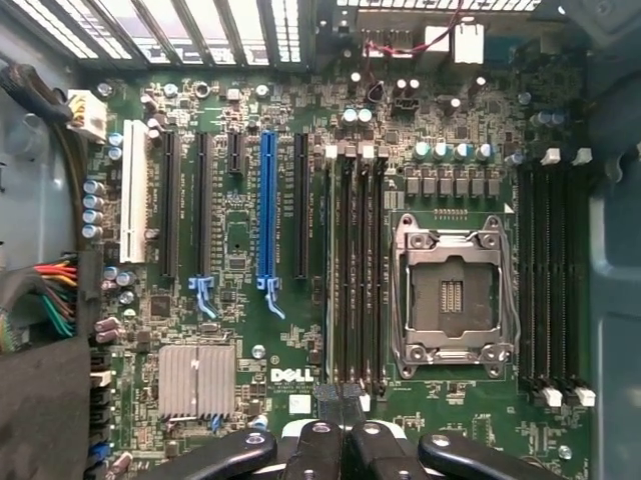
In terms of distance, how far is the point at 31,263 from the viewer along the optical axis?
0.21 meters

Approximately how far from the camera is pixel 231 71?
25.3 centimetres

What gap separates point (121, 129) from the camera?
9.82 inches

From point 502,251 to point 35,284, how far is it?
26.2 cm

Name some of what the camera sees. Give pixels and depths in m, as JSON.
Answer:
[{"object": "socket", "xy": [453, 296], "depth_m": 0.250}]

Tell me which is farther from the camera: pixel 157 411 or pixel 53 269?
pixel 157 411

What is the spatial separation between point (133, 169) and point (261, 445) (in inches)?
7.89

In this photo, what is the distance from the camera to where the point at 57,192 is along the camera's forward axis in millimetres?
232

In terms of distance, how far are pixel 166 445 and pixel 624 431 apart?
10.74 inches

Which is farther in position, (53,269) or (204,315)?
(204,315)

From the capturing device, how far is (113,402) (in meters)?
0.24

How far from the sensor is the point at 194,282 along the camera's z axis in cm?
23.2

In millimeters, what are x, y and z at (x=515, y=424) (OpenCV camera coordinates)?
(125, 115, 249)

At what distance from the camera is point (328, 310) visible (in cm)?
23.8

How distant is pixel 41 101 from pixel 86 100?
3.7cm

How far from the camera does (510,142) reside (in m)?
0.26

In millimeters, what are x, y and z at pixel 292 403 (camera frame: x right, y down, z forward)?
(-17, 100, 246)

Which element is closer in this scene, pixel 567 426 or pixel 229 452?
pixel 229 452
